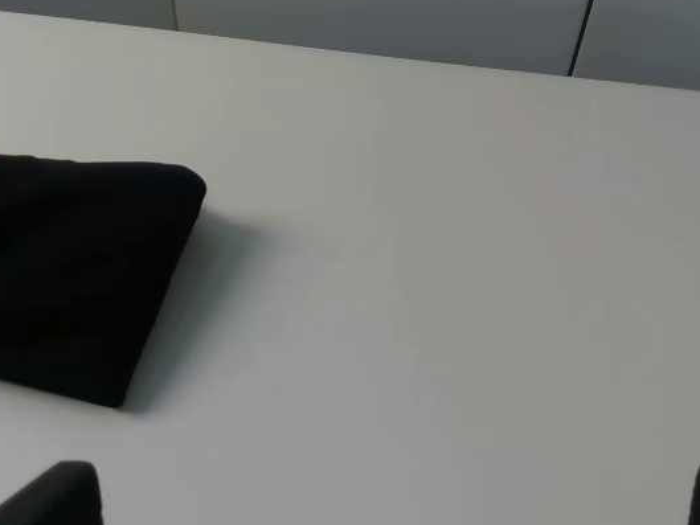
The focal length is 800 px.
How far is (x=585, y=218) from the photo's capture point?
54.3 centimetres

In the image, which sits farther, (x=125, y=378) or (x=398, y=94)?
(x=398, y=94)

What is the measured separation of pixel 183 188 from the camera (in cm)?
47.4

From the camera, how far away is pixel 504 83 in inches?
25.66

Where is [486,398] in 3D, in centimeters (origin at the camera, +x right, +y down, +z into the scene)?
(7.4, 7.4, 43.6)

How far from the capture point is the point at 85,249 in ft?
1.43

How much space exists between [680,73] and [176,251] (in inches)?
20.60

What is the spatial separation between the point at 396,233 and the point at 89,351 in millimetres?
205

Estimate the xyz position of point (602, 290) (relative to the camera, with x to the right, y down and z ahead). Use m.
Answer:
(0.157, 0.017, 0.498)

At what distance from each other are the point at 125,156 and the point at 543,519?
35.5cm

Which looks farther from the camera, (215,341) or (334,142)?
(334,142)

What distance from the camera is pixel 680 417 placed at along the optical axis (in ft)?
1.43

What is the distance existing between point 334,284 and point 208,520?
16.2 cm

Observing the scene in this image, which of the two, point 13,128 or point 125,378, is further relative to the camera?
point 13,128

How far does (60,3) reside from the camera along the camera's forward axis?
0.78 meters

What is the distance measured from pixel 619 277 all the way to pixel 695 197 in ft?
0.35

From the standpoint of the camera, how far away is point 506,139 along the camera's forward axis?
597 millimetres

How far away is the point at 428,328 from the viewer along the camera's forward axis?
1.532 ft

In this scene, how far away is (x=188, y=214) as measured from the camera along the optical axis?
472mm

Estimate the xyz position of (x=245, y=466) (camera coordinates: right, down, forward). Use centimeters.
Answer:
(-5.1, 10.0, 39.7)

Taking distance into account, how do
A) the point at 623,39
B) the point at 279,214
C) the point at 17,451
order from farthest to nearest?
1. the point at 623,39
2. the point at 279,214
3. the point at 17,451

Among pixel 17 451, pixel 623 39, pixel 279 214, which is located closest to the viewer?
pixel 17 451

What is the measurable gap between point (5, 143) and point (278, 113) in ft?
0.61
